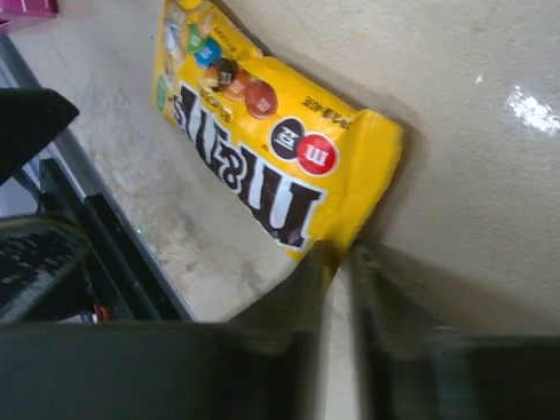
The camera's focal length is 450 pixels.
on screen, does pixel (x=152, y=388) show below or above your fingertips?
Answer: In the photo, pixel (x=152, y=388) is below the fingertips.
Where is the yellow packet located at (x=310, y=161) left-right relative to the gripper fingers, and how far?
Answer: 0.8 cm left, roughly.
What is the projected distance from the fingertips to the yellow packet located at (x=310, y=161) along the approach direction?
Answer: Close to 1.0 cm.
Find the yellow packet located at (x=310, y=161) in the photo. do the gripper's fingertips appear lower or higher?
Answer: The gripper's fingertips are lower in the photo.
